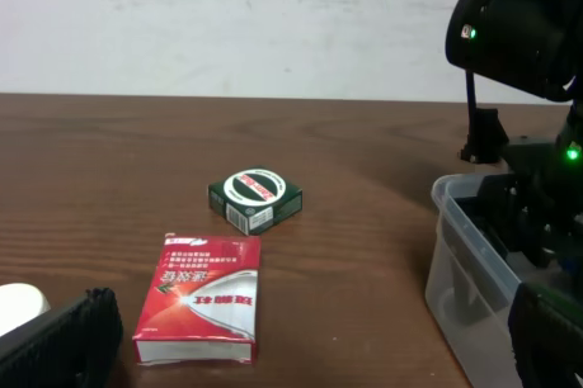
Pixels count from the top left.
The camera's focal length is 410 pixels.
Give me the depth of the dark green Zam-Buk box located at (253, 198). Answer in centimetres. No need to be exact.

36 centimeters.

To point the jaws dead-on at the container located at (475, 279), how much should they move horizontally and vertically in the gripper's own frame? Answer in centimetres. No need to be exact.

10 centimeters right; 9 centimeters down.

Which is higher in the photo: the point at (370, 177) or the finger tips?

The point at (370, 177).

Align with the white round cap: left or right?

Left.

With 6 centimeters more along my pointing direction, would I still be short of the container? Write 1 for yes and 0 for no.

1

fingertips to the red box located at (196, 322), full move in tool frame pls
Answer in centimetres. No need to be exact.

7 centimeters left; 12 centimeters down; 11 centimeters forward.

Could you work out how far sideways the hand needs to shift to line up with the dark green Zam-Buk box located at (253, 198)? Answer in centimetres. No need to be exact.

5 centimeters left.

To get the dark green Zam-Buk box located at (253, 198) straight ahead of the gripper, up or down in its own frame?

Down.

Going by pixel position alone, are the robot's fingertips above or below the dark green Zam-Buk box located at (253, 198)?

Below.

